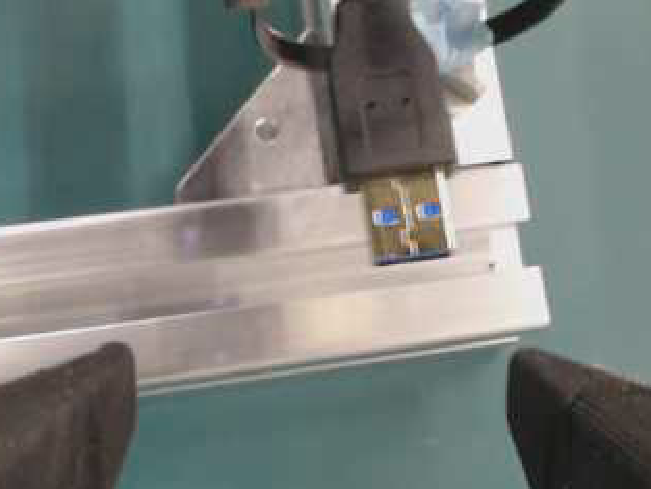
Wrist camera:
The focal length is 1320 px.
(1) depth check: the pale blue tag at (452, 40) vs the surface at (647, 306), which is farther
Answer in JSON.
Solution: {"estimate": "surface at (647, 306)"}
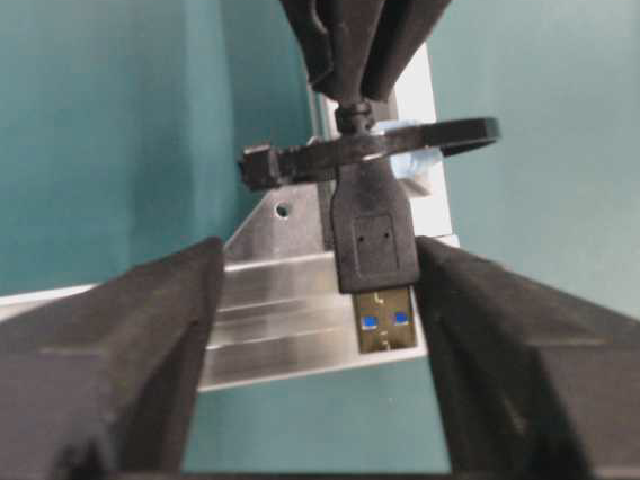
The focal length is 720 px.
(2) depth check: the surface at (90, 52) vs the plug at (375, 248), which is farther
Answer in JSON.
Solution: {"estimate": "surface at (90, 52)"}
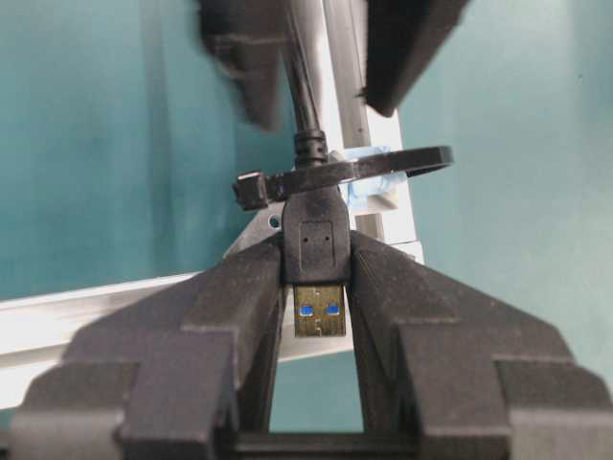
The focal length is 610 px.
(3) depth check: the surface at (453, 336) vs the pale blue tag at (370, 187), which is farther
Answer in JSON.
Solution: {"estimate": "pale blue tag at (370, 187)"}
